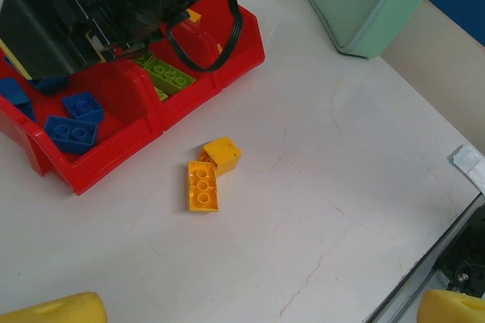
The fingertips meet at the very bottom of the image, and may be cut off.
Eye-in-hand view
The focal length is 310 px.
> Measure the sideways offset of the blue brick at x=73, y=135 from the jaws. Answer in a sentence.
The lateral offset of the blue brick at x=73, y=135 from the gripper fingertips is 19.2 centimeters to the left.
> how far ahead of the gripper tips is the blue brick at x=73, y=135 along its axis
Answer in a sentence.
Along the tool axis, the blue brick at x=73, y=135 sits beyond the tool tip by 24.5 centimeters.
